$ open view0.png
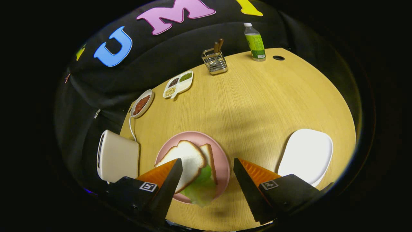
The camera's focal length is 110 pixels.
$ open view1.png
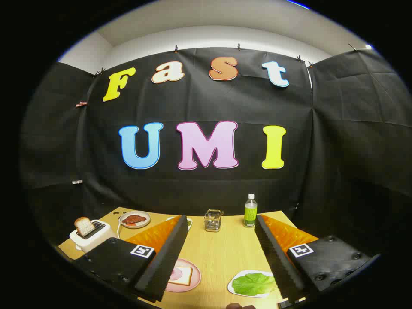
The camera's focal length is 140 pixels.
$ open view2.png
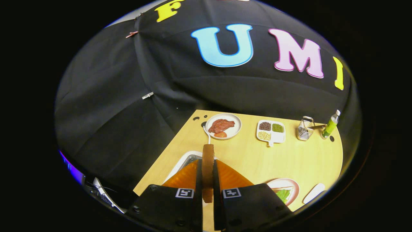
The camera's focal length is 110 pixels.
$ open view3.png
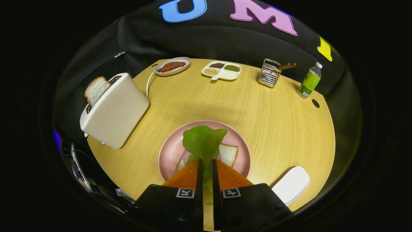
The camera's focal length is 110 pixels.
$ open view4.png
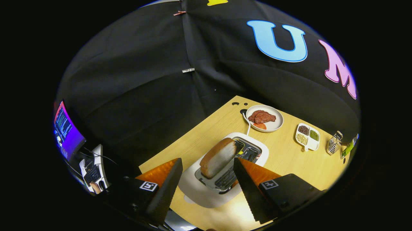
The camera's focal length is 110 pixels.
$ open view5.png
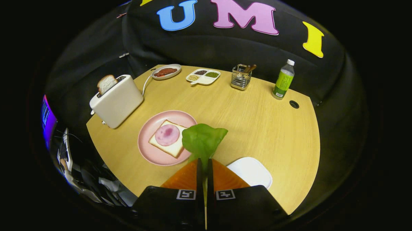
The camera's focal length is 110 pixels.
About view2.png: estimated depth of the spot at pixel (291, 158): 33.6 cm
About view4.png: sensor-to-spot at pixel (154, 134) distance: 73.4 cm
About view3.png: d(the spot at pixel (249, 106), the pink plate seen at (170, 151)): 26.3 cm
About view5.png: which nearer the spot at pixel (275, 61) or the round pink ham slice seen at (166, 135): The round pink ham slice seen at (166, 135)
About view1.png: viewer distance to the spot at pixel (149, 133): 82.3 cm
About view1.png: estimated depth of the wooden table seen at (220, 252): 42.3 cm
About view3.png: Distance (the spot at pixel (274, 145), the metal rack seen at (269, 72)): 29.4 cm
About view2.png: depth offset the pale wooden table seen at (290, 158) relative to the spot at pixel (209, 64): -19.6 cm
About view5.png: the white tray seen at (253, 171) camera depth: 23.6 cm
